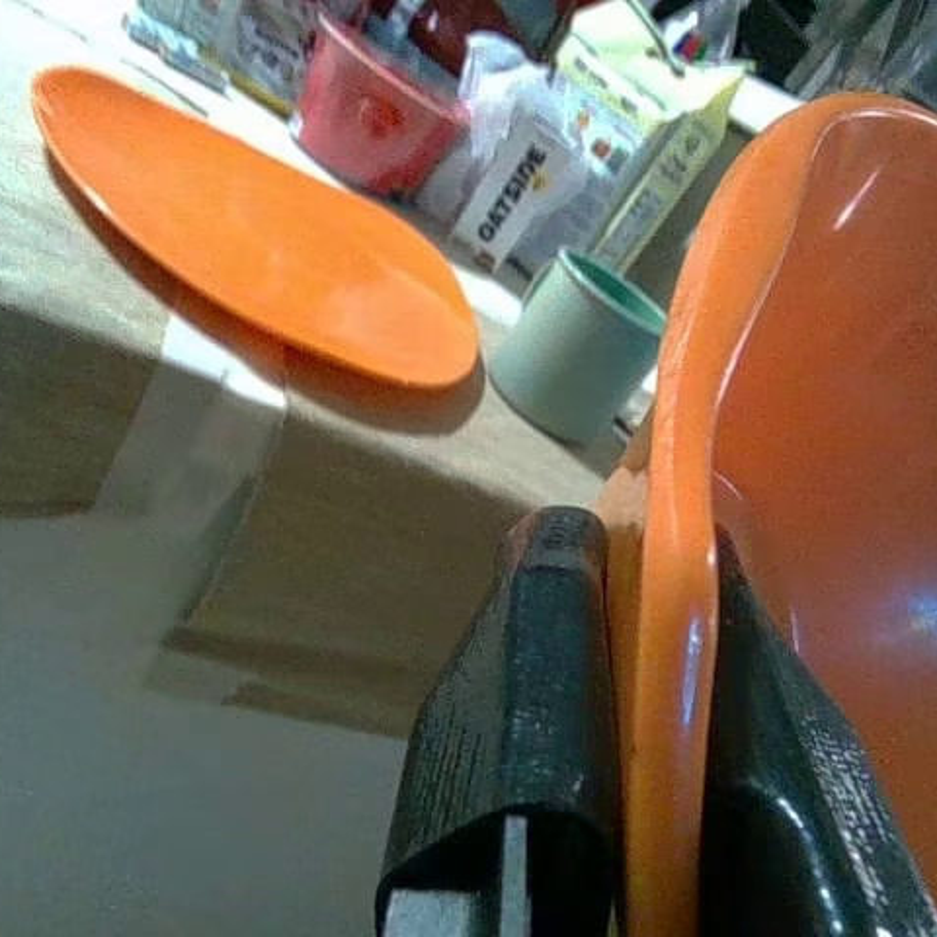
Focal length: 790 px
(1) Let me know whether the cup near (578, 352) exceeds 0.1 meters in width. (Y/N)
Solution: N.
